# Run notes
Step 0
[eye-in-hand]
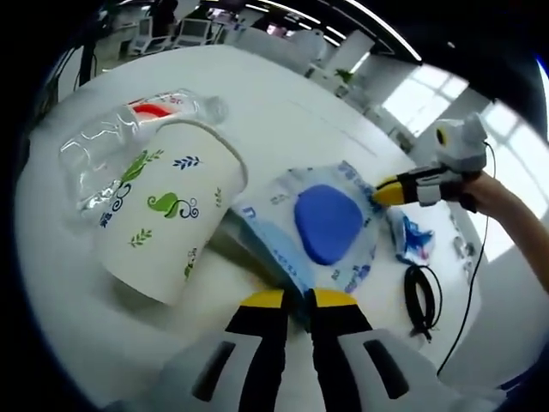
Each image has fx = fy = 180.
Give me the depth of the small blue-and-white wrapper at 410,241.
Around 25.9 cm
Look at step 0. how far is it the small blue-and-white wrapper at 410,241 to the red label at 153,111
Around 36.4 cm
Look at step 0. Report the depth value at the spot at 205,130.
Around 7.9 cm
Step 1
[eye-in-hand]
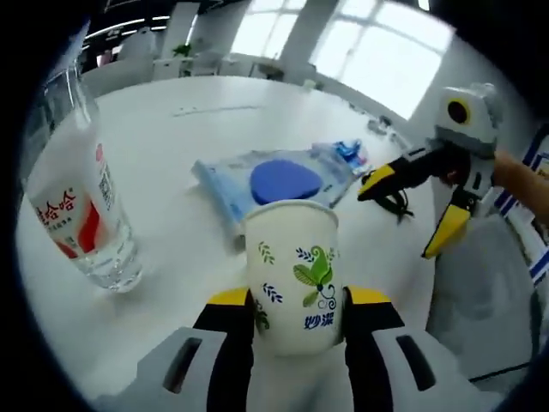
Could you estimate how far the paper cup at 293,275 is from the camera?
Around 8.6 cm
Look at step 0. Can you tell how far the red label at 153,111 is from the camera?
Around 8.2 cm
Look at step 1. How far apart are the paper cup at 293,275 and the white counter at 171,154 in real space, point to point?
Around 24.1 cm
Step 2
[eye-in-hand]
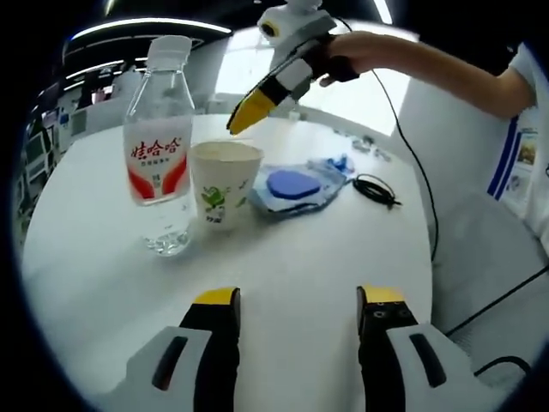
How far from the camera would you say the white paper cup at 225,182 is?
Around 14.6 cm
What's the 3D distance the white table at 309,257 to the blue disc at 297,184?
Around 14.5 cm
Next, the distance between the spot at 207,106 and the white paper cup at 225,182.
Around 338.6 cm
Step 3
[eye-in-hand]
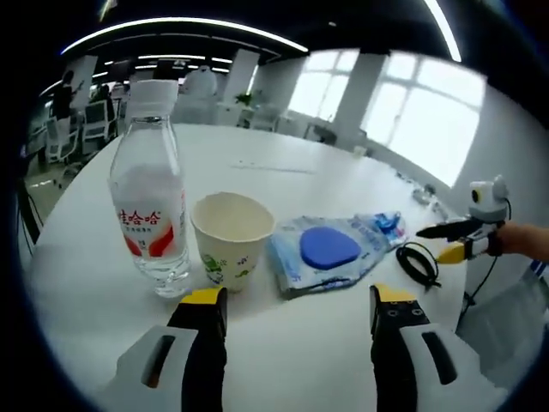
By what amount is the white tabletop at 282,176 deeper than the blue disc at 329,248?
Around 21.3 cm
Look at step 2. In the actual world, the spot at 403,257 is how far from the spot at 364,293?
Around 16.8 cm
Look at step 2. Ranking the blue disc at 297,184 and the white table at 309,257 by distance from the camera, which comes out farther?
The blue disc
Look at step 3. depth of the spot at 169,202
Around 9.0 cm
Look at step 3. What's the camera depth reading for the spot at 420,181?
Around 191.3 cm
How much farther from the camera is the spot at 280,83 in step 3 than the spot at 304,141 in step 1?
387.2 cm
